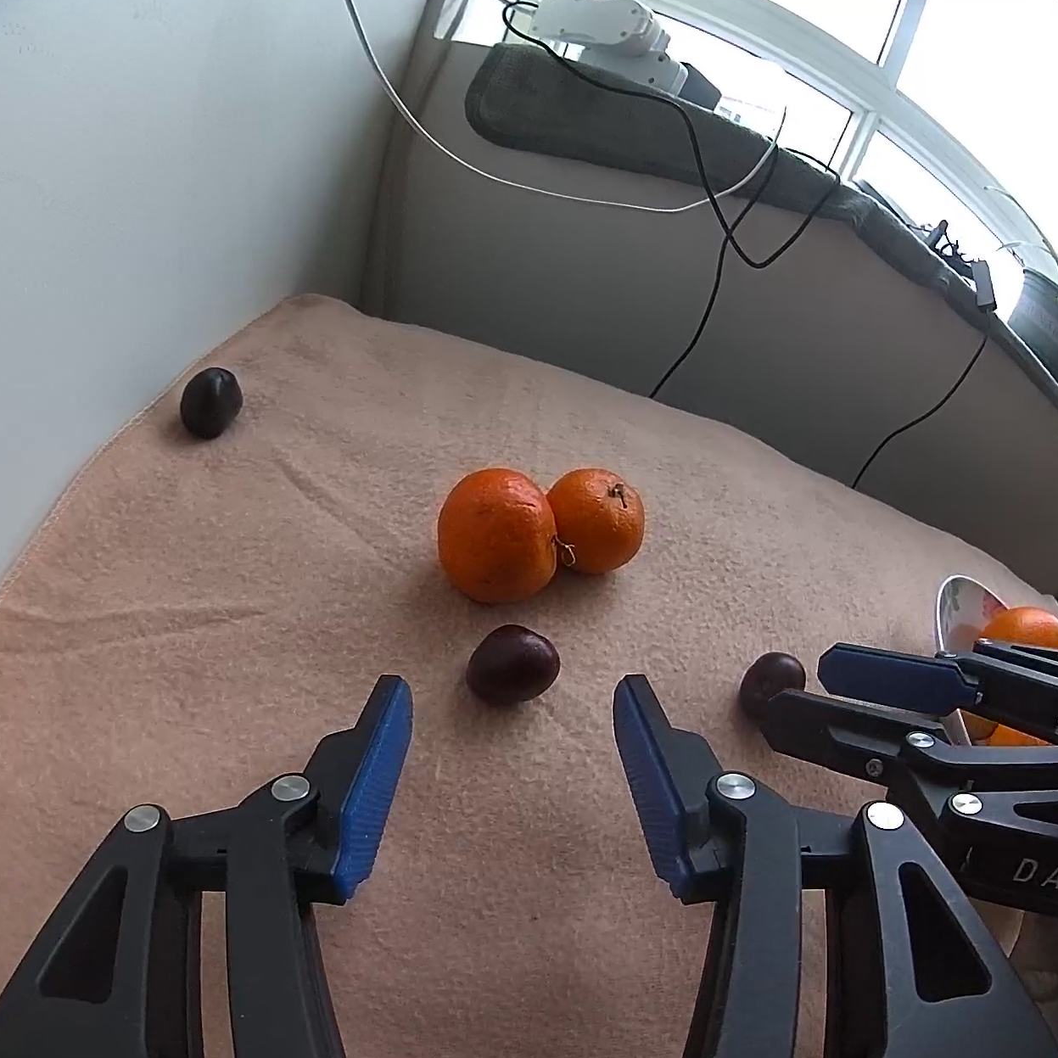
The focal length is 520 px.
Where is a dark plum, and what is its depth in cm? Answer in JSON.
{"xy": [512, 674], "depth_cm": 13.3}
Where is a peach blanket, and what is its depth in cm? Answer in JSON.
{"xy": [185, 635], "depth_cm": 12.4}
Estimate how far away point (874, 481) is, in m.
0.44
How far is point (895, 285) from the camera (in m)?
0.31
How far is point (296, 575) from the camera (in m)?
0.15
